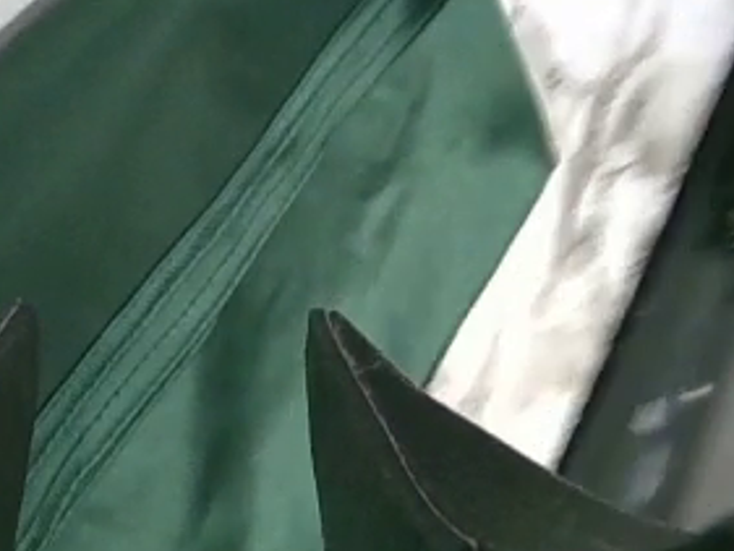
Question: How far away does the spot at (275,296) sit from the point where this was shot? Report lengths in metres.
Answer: 0.248 m.

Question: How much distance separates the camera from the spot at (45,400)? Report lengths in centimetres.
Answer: 19.2 cm.

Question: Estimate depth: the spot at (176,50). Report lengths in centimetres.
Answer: 20.9 cm.

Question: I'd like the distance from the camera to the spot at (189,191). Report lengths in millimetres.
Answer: 217 mm.

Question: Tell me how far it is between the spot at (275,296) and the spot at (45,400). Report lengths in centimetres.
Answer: 7.1 cm.

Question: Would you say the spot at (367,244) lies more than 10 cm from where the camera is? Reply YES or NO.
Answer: YES.

